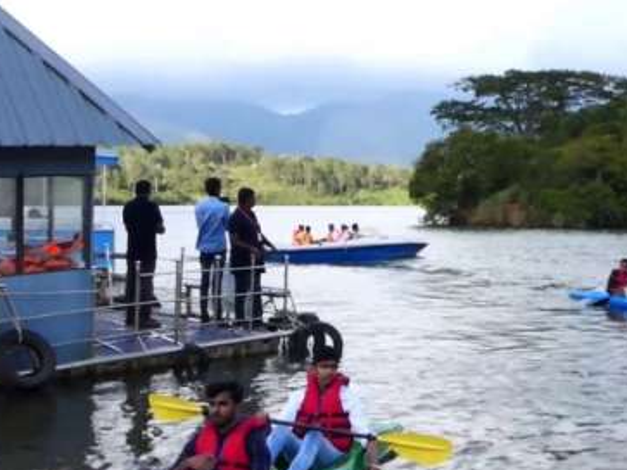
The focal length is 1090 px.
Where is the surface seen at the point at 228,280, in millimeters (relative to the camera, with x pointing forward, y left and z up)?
(19175, 1490, -807)

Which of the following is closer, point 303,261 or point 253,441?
point 253,441

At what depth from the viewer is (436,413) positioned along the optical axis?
1560 cm

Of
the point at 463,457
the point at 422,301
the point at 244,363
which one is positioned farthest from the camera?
the point at 422,301

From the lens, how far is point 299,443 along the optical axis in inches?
420

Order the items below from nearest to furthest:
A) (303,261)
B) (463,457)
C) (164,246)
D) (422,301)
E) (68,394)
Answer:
1. (463,457)
2. (68,394)
3. (422,301)
4. (303,261)
5. (164,246)

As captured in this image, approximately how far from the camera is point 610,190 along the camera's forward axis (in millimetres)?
76312

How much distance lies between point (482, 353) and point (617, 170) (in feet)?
194

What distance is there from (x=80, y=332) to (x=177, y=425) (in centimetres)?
285

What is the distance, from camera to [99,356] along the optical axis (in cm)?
1647

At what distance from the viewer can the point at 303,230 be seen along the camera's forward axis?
158 ft

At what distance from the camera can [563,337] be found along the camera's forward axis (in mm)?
23401

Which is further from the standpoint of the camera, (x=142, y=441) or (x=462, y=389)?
(x=462, y=389)

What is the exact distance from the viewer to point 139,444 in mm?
13094

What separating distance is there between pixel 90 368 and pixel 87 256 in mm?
1774

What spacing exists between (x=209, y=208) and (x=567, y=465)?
7.73m

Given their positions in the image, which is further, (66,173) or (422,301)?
(422,301)

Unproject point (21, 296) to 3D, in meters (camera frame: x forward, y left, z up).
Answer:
(15.08, 4.05, -0.85)

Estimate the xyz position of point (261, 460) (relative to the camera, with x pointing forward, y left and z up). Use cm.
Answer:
(872, 42, -181)

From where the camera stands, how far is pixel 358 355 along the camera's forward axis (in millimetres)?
20961

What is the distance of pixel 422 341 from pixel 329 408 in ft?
40.3

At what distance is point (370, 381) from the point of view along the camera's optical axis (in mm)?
18177

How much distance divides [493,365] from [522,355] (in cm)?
148
